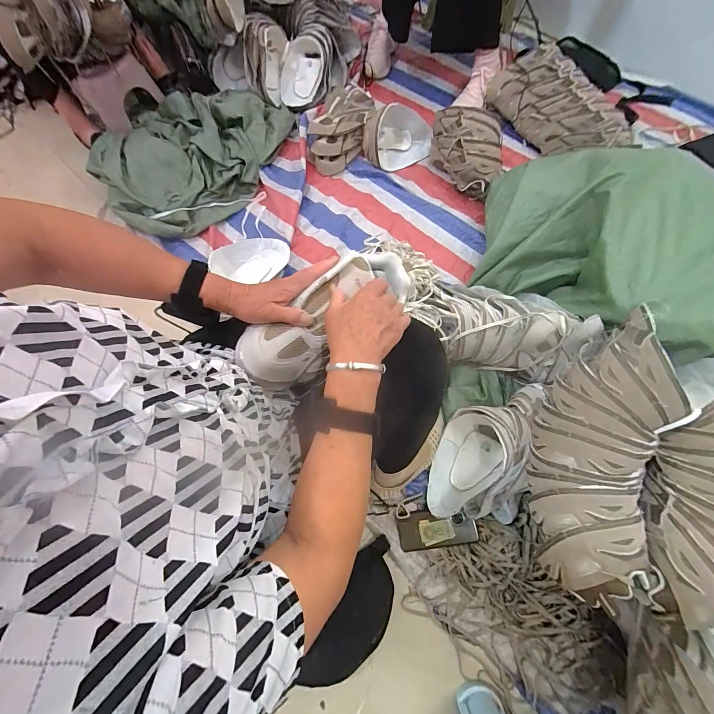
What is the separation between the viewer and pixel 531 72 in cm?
100.5

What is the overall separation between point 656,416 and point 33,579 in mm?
689

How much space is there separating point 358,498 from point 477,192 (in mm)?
1018

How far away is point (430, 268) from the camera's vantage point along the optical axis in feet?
2.886

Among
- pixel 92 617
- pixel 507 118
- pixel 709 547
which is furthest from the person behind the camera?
pixel 507 118

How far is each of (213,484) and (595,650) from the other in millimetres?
858

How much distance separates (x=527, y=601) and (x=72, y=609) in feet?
2.600

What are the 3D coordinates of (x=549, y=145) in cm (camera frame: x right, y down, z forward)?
(61.5, -67.5, 100.0)

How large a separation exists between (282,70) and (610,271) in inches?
50.99

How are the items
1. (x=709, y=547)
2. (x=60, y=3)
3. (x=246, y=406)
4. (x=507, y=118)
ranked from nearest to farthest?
(x=246, y=406), (x=709, y=547), (x=60, y=3), (x=507, y=118)

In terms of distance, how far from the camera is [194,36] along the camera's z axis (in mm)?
1089

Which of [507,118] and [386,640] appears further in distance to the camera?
[507,118]

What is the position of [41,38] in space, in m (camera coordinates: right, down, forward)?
(-0.735, -0.743, 0.732)

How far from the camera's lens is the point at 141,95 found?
1.108m

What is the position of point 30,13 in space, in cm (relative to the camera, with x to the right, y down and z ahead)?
(-75.3, -79.1, 72.3)

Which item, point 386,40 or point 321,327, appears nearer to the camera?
point 321,327

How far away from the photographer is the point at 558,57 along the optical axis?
1.002 m

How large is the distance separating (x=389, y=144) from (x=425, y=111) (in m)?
0.222

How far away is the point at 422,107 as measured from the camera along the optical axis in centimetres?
116.6

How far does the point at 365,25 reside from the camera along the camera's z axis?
1.264m

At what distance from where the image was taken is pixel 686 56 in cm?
105.8

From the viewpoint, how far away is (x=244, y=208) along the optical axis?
1.021 meters

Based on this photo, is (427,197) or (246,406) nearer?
(246,406)
